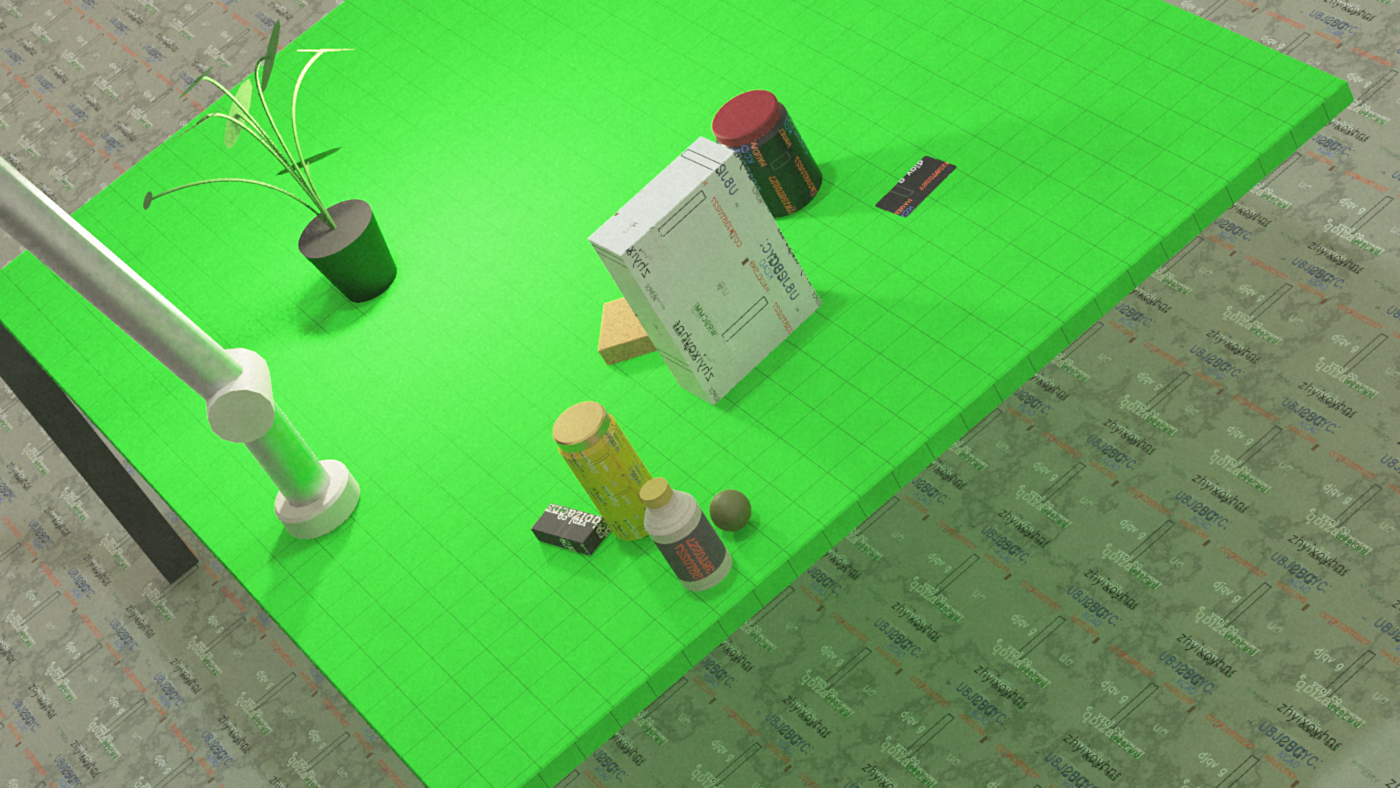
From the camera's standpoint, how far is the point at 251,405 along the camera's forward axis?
10.791 ft

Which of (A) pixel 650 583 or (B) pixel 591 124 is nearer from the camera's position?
(A) pixel 650 583

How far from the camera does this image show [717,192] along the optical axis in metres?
3.173

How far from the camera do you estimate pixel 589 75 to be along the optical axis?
151.13 inches

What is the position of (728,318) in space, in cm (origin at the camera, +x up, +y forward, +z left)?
(7.9, 323.5, -3.0)

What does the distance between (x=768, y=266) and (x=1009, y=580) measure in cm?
73.2

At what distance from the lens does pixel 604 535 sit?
3184 millimetres

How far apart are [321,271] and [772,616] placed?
0.744 m

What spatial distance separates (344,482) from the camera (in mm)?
3399

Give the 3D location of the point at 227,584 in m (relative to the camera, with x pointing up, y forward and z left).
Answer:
(-0.278, 4.505, 0.690)

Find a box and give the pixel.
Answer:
(706, 270)

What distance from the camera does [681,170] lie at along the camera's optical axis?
3188mm

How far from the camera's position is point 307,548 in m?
3.400

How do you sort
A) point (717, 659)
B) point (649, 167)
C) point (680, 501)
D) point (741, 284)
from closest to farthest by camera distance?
point (680, 501) < point (741, 284) < point (649, 167) < point (717, 659)

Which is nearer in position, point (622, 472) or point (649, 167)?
point (622, 472)

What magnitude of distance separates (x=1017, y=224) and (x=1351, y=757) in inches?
27.51

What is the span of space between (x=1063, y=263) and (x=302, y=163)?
957mm

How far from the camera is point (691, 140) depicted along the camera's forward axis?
363.6 cm
